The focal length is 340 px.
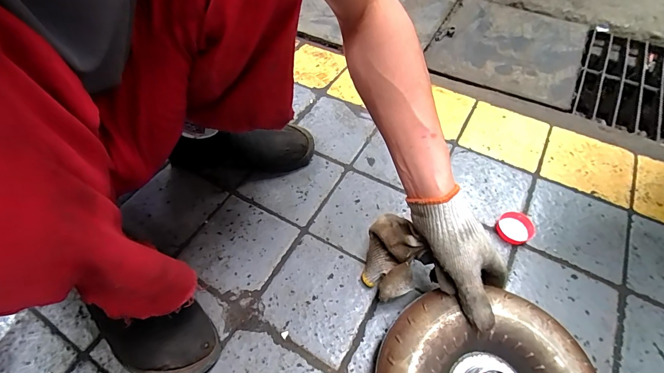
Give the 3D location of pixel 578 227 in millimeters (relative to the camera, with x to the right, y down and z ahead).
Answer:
(408, 68, 559)

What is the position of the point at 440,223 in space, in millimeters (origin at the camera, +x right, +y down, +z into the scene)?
(121, 41, 378)

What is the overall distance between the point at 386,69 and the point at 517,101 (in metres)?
0.54

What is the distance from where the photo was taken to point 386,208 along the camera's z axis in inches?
23.09

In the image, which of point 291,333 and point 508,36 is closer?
point 291,333

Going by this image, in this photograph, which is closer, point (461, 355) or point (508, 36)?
point (461, 355)

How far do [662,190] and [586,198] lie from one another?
5.67 inches

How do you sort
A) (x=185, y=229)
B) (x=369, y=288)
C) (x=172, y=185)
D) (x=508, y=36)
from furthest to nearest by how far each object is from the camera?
(x=508, y=36)
(x=172, y=185)
(x=185, y=229)
(x=369, y=288)

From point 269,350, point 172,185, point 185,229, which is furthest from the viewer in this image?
point 172,185

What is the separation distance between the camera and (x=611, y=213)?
0.57 m

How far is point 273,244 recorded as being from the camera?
1.795 ft

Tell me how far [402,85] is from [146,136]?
313 millimetres

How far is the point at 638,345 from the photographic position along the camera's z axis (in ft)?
1.49

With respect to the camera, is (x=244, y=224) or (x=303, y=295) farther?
(x=244, y=224)

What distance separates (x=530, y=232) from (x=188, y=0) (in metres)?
0.56

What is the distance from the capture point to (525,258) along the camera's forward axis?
52.7cm

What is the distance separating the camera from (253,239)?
552 millimetres

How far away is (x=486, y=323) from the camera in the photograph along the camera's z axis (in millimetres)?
362

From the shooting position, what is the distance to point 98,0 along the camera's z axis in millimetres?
217

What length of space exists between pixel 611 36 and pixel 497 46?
332mm

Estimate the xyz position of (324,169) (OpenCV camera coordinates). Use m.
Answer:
(-0.014, -0.033, 0.635)

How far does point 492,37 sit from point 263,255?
2.759 ft

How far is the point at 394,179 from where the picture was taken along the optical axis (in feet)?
2.03
